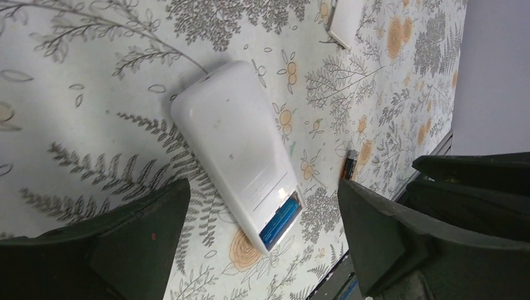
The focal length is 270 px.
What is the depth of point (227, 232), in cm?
18.3
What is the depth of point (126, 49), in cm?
12.0
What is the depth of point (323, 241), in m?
0.28
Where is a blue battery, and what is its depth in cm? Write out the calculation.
Position in the image: (284, 215)
Opposite edges: (263, 242), (296, 200)
Apparent size = √((296 − 263)² + (242 − 200)²) = 53 px
Real size ≈ 4.2 cm
Distance from the camera = focal length × real size / apparent size = 270 × 4.2 / 53 = 21.4 cm
